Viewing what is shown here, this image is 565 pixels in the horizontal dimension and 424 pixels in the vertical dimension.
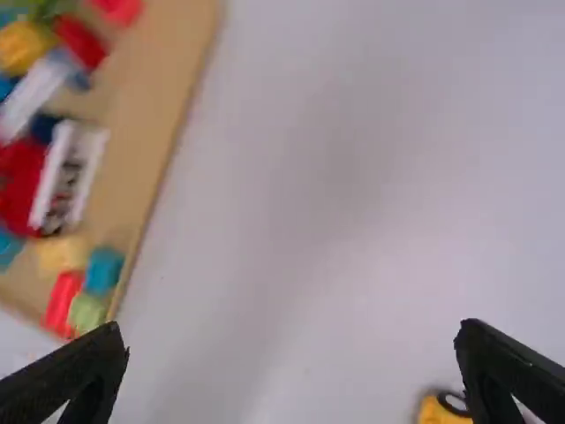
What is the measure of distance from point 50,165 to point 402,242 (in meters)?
0.315

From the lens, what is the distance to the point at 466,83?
0.272 m

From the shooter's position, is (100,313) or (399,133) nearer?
(399,133)

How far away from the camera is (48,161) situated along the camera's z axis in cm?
31.0

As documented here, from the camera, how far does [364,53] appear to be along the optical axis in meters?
0.285

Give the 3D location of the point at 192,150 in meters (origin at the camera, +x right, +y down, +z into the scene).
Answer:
(-0.092, -0.061, 0.322)

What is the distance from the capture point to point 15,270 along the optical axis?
1.217 feet

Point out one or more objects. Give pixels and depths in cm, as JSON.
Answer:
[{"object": "tray", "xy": [163, 93], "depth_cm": 31.8}]

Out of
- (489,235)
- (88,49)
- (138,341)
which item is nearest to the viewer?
(489,235)

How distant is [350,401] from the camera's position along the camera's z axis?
31.4 centimetres

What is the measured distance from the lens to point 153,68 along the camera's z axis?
319 millimetres

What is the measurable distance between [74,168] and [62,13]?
13.9 centimetres

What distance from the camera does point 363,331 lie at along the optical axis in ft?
1.004

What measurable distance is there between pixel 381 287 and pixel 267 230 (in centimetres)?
11.3

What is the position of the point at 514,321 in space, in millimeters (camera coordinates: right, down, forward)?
(185, 88, 281)

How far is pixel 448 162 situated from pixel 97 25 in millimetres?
346

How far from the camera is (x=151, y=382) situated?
0.353 m

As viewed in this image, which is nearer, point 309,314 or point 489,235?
point 489,235
